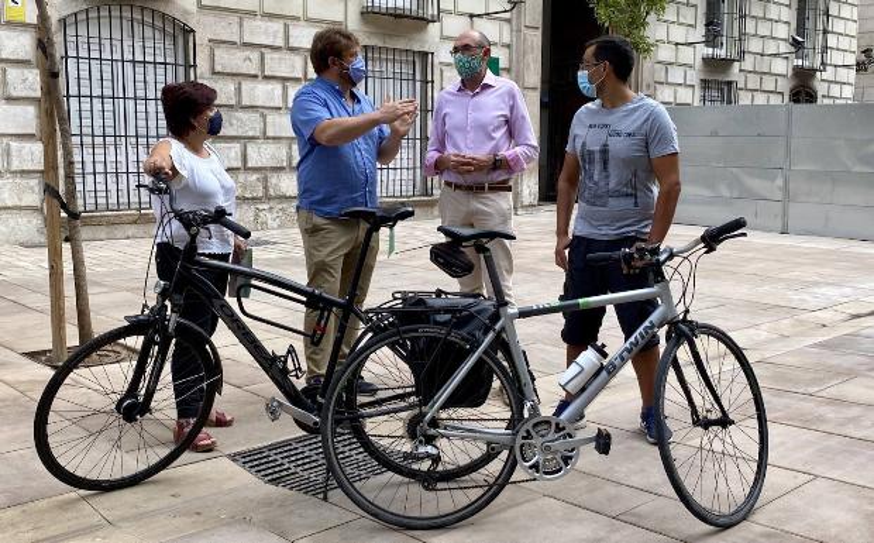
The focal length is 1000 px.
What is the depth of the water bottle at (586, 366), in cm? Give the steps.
Opposite edges: (605, 345), (564, 391)
Physical span ≈ 23.5 cm
Apparent span = sqrt((605 - 564)^2 + (391 - 345)^2) = 62 px
Distance from the camera = focal length * physical span / apparent span = 1000 * 23.5 / 62 = 379.0 cm
